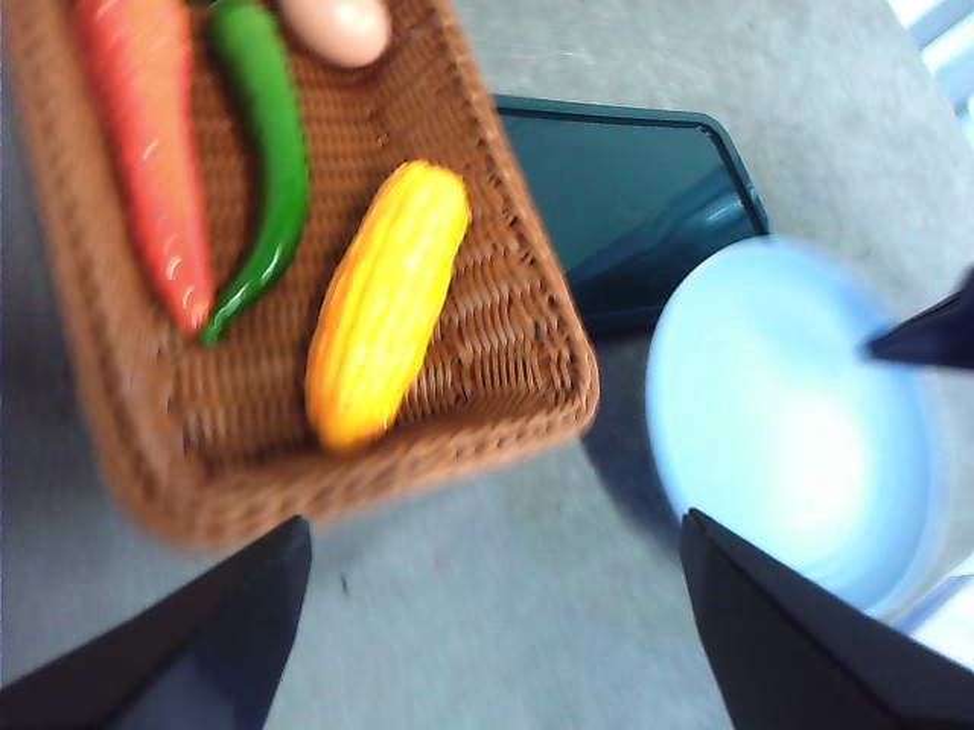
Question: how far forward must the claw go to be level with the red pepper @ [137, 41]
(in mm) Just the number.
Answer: 194

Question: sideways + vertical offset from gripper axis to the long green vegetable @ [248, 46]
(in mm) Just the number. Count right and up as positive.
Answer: (-112, 96)

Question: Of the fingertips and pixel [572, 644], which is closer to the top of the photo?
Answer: the fingertips

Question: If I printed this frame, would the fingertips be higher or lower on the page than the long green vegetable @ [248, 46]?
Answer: lower

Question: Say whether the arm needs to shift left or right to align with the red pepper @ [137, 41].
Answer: left

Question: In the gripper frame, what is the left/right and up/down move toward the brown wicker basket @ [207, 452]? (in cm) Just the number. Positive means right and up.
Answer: (-11.3, -5.4)

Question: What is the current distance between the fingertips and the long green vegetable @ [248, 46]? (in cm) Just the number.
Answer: 27.7

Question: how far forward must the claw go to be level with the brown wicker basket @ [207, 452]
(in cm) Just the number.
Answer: 13.3

